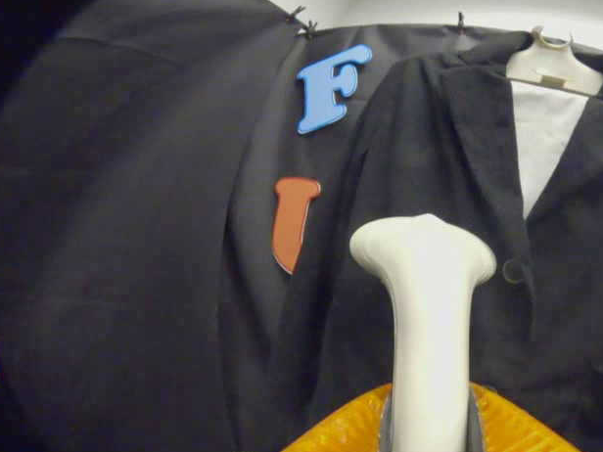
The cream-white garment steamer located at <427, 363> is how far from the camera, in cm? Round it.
10 cm
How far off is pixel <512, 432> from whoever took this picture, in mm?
64 mm
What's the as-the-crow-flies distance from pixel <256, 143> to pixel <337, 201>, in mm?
736 mm
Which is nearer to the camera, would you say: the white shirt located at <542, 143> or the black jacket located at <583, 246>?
the black jacket
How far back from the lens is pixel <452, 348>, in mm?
103 mm
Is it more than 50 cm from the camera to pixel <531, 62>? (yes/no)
no
